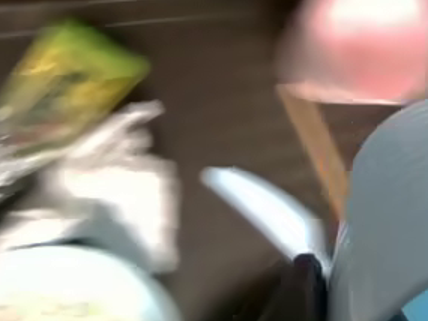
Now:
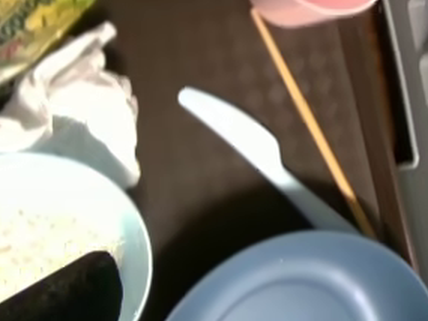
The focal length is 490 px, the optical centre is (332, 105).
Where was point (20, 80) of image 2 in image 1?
[61, 161]
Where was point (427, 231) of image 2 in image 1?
out of view
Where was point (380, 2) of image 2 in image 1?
hidden
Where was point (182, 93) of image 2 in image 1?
[211, 174]
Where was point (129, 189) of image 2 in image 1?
[159, 274]
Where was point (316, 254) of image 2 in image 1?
out of view
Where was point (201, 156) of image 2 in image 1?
[235, 239]
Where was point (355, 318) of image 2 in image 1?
out of view
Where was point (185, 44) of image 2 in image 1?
[224, 121]
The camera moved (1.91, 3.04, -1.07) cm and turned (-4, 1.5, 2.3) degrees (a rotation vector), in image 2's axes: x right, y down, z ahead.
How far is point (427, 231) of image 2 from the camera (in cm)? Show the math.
In image 1: out of view, so can't triangulate
Depth by eye ≈ 34.4 cm
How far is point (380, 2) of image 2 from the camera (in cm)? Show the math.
In image 1: hidden, so can't triangulate
Depth by eye ≈ 35.0 cm
